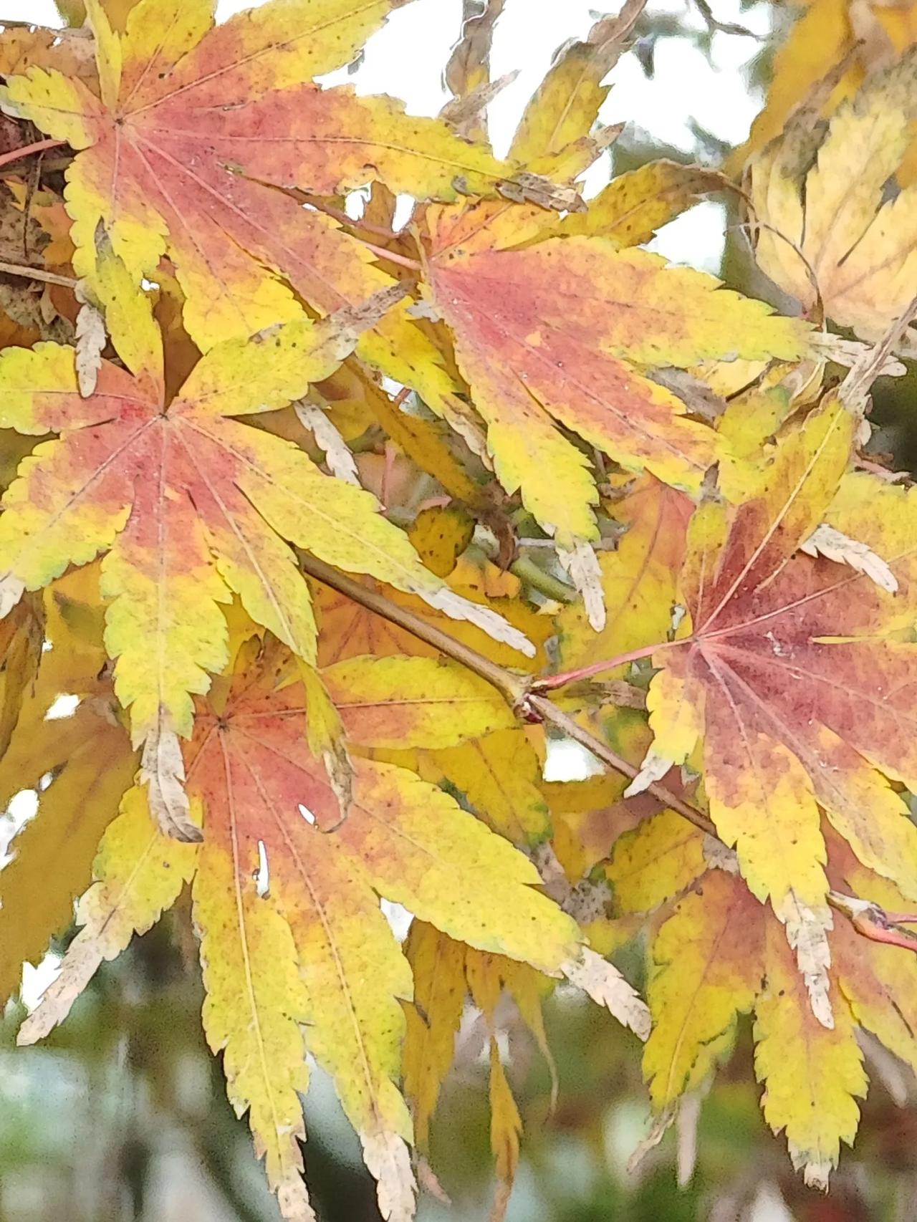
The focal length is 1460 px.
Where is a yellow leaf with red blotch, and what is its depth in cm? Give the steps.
Position in the image: (574, 373)
Opposite edges: (427, 263), (716, 439)
Apparent size = sqrt((716 - 427)^2 + (439 - 263)^2) = 338 px
Actual size ≈ 3.7 cm
Depth = focal length * actual size / apparent size = 1460 * 3.7 / 338 = 16.0 cm
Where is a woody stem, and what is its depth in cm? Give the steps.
Position in the image: (515, 694)
Opposite edges: (299, 552), (867, 934)
Apparent size = sqrt((867 - 299)^2 + (934 - 552)^2) = 685 px
Actual size ≈ 7.5 cm
Depth = focal length * actual size / apparent size = 1460 * 7.5 / 685 = 16.0 cm
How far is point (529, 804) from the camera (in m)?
0.183
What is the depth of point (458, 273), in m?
0.164
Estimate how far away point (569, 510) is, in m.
0.155
